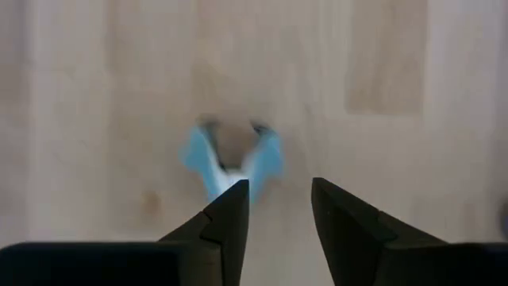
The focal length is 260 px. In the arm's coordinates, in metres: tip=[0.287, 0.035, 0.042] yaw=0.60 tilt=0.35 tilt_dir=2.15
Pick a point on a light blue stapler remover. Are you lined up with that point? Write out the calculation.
Light blue stapler remover: pixel (264, 159)
Spot straight below the gripper: (271, 174)
Offset right in the picture ≈ -0.005 m
Offset up in the picture ≈ 0.009 m
Picture right, in the arm's axes = (cos(yaw), sin(yaw)) = (cos(0.60), sin(0.60)) = (0.825, 0.565)
Picture up, in the arm's axes = (-sin(yaw), cos(yaw)) = (-0.565, 0.825)
Move = offset right · picture right + offset up · picture up = -0.005 · (0.825, 0.565) + 0.009 · (-0.565, 0.825) = (-0.009, 0.005) m
New position = tip + move = (0.287, 0.035) + (-0.009, 0.005) = (0.278, 0.040) m
Length of the move = √((-0.009)² + 0.005²) = 0.010 m
Lined up (within 0.02 m)? 0.010 < 0.02, so yes
